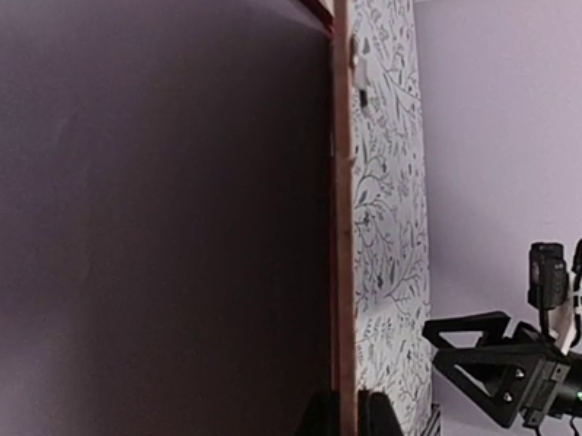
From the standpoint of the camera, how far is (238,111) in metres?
0.275

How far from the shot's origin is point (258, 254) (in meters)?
0.293

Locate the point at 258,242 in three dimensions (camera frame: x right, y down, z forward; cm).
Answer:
(-1.9, 1.5, 29.4)

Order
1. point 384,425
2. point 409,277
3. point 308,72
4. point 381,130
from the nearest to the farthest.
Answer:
point 384,425
point 308,72
point 381,130
point 409,277

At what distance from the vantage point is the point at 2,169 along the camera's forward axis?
145mm

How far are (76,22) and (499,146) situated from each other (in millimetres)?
713

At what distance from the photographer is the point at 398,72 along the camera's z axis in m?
0.627

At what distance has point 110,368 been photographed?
18.3 cm

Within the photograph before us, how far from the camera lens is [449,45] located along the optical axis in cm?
78.0

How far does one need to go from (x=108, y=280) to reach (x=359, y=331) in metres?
0.304

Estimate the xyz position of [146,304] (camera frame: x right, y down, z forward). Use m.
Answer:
(-0.061, 0.037, 0.205)

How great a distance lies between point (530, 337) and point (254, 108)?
281mm

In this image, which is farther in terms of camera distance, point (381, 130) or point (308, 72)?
point (381, 130)

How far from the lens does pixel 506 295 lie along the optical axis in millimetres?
738

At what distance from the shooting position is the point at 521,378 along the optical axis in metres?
0.332

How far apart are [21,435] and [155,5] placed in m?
0.186

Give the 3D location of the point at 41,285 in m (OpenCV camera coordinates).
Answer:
(-0.087, 0.025, 0.158)

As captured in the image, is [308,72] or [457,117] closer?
[308,72]

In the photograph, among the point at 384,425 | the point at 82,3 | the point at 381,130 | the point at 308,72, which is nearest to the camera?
the point at 384,425

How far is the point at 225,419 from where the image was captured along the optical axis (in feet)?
0.822

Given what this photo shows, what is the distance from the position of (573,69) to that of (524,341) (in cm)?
54.0

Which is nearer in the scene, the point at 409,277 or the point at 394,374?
the point at 394,374

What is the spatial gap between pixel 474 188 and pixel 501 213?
0.059m
